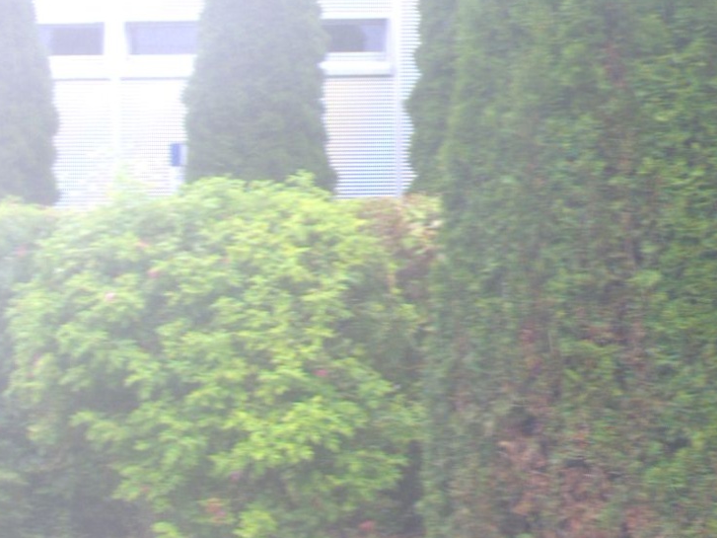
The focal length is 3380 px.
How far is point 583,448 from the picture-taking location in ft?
42.3

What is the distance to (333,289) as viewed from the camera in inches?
530

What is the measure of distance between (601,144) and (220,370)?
1782mm

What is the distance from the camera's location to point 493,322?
42.7 feet

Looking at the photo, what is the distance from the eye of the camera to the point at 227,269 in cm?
1353

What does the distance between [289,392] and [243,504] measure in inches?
19.0

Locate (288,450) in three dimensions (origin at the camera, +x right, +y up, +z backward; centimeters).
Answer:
(-27, -70, -1316)

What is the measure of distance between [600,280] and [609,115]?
62 centimetres

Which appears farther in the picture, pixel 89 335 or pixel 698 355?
pixel 89 335

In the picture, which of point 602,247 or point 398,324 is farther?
point 398,324

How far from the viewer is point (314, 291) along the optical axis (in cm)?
1345

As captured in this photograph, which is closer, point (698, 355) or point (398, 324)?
point (698, 355)

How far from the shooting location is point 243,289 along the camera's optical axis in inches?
529

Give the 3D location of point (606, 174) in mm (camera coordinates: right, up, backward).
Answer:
(937, 357, -12755)

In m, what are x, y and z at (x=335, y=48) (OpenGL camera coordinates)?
(-0.17, 1.69, -26.10)

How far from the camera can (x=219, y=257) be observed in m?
13.8

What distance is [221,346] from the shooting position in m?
13.3

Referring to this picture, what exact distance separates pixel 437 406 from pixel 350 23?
441 inches

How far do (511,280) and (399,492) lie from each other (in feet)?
3.47

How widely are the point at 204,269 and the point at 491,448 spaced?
140 centimetres

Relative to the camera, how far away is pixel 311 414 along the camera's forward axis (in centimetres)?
1326
